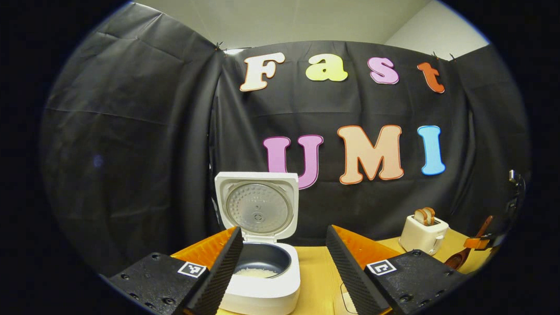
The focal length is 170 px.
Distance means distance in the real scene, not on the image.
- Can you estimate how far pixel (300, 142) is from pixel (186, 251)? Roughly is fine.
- 73 cm.
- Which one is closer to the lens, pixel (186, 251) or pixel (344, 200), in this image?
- Pixel (186, 251).
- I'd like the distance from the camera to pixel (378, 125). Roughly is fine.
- 68 cm.
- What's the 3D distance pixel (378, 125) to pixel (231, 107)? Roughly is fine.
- 78 cm.
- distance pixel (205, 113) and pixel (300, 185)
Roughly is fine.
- 65 cm.
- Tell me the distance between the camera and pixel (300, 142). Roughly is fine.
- 78 cm.
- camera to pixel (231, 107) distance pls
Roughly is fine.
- 87 cm.
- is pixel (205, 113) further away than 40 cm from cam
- Yes.
